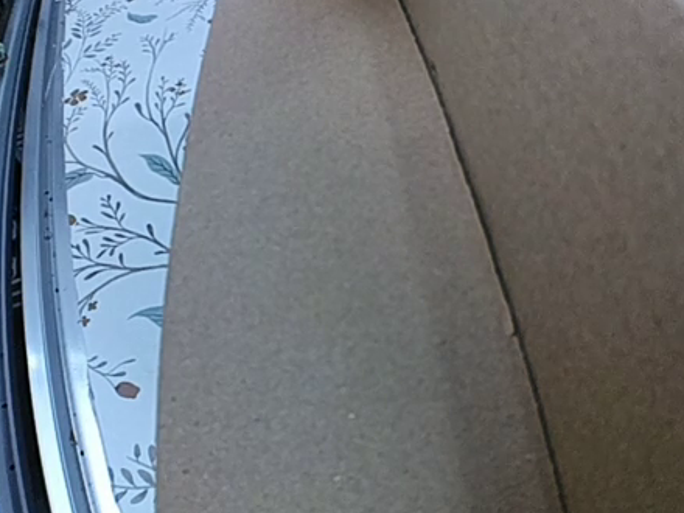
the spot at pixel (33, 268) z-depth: 8.1 inches
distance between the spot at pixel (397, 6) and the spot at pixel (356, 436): 4.1 inches
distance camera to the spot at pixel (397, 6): 4.9 inches
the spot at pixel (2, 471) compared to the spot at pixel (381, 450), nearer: the spot at pixel (381, 450)
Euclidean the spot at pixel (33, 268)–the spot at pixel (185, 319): 6.9 inches
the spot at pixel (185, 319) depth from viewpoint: 2.9 inches
